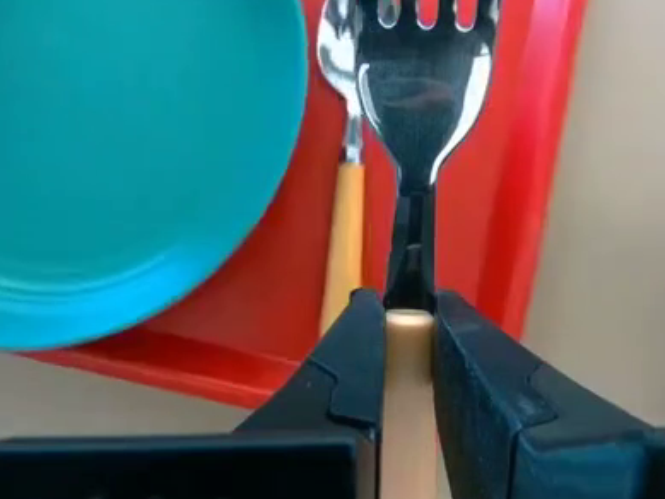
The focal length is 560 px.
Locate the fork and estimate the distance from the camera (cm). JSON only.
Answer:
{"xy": [411, 94], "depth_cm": 8.9}

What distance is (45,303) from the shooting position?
0.861ft

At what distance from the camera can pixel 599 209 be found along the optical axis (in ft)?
0.928

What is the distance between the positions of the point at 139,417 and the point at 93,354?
0.042 meters

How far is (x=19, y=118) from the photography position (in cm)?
28.0

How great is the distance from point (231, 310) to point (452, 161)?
136 mm

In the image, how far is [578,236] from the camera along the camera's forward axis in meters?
0.283

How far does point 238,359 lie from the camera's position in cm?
28.2

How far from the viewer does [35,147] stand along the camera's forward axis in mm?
279

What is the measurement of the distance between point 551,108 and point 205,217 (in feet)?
0.589

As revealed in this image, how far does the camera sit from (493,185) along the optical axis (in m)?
0.283

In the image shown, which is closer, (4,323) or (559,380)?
(559,380)

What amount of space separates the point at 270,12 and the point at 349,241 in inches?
4.52

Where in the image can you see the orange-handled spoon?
[341, 41]

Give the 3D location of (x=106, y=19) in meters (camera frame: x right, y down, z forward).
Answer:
(-0.112, -0.115, 0.278)

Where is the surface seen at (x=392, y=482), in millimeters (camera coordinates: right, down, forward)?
(10, 37, 89)

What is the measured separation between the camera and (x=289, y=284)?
285mm

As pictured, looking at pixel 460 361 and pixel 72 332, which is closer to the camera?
pixel 460 361
